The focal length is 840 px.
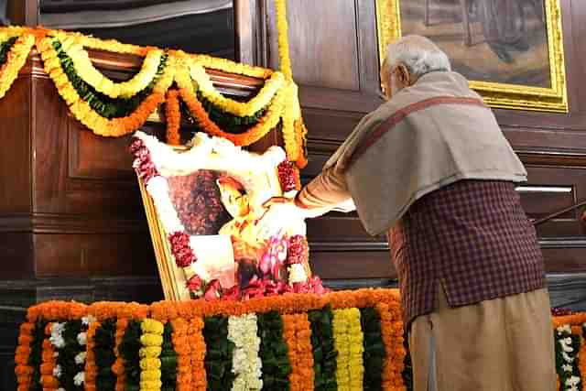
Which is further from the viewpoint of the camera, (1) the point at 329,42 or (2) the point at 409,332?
(1) the point at 329,42

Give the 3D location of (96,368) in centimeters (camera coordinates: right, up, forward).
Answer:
(-59, -52, 254)

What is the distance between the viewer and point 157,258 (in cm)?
310

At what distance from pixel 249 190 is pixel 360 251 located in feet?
3.12

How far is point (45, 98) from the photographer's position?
3.14 metres

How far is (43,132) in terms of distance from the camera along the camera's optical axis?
3121 millimetres

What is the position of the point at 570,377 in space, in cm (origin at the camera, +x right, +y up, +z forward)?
(102, -67, 309)

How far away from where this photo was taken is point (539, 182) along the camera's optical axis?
4.82m

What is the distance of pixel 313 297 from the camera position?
2750 millimetres

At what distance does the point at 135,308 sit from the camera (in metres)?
2.51

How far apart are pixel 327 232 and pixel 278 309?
143 centimetres

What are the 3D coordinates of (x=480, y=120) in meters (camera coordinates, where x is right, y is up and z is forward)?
(0.56, 0.22, 2.50)

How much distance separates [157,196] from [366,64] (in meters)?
1.67

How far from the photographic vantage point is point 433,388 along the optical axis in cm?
233

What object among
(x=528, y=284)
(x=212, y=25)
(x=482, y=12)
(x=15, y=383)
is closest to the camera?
(x=528, y=284)

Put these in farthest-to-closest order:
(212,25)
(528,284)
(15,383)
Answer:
1. (212,25)
2. (15,383)
3. (528,284)

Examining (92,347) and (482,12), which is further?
(482,12)

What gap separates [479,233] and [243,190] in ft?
4.17

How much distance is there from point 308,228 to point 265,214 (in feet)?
2.26

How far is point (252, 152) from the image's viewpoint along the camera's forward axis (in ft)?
11.9

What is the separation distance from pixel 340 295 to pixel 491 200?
2.18 feet

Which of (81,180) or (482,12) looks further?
(482,12)

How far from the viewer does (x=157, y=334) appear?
2.42 metres
